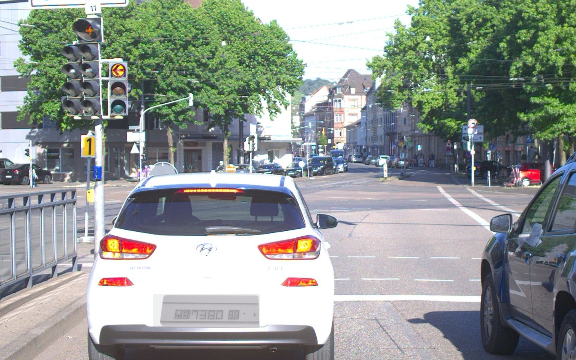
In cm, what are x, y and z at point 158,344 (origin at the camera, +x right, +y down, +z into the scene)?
(-88, 111, 806)

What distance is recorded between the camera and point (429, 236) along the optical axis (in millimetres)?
25825

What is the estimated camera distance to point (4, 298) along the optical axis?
432 inches

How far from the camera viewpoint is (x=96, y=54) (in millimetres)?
79679

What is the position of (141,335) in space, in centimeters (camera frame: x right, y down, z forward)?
(-100, 106, 810)

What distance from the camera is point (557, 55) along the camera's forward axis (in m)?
64.6

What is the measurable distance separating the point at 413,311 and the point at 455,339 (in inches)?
82.0

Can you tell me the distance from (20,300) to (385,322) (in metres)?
3.54

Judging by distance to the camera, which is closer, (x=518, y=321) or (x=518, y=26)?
(x=518, y=321)

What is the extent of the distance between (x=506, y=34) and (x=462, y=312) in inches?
2471

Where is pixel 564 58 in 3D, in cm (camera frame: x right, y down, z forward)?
(1492, -652, 6393)

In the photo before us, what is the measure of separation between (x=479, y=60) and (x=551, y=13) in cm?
1062

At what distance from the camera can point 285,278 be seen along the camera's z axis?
8099mm

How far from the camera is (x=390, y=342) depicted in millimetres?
10370

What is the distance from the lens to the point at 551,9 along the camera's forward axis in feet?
212

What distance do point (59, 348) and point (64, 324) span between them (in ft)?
1.36

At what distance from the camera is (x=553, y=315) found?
317 inches

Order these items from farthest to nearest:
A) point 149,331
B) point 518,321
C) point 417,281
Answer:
point 417,281 > point 518,321 > point 149,331

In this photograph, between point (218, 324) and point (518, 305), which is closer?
point (218, 324)

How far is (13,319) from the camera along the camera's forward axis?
10523 mm

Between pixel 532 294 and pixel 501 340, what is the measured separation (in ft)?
3.49

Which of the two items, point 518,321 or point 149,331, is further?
point 518,321

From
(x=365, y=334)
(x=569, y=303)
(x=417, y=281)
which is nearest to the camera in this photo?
(x=569, y=303)
